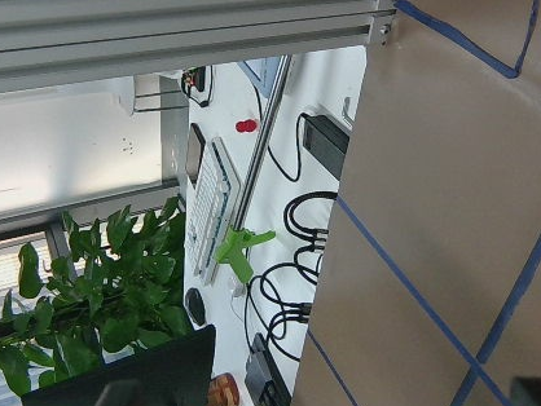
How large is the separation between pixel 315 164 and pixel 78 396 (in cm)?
52.5

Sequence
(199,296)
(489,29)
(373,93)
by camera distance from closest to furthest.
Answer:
(489,29) → (373,93) → (199,296)

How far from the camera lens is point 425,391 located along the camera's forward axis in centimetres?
61.2

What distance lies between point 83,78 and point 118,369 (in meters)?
0.660

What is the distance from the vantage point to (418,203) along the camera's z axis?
55.2 centimetres

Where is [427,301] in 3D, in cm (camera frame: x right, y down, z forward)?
(14.9, 9.4, 57.5)

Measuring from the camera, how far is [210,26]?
17.23 inches

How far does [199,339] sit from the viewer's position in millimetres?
1025

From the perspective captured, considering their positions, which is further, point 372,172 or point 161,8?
point 372,172

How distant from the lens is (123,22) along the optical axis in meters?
0.409

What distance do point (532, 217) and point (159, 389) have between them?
807 millimetres

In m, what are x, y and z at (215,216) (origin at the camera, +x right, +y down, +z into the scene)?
(-0.113, 0.028, 1.246)

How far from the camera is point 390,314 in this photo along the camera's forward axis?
640 millimetres

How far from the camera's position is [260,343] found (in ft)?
4.000

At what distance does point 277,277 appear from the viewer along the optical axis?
109.1 cm

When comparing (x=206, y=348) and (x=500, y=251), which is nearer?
(x=500, y=251)

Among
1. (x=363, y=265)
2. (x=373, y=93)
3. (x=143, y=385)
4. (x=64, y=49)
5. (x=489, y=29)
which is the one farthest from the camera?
(x=143, y=385)

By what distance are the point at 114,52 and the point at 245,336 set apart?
1.001 m

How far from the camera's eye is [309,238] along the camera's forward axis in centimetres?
83.6

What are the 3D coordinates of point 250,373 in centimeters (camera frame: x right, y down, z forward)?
(-4.1, 35.1, 126.2)

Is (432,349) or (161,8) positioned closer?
(161,8)

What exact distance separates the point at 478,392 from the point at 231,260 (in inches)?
21.64

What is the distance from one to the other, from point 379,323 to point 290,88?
1.264 ft
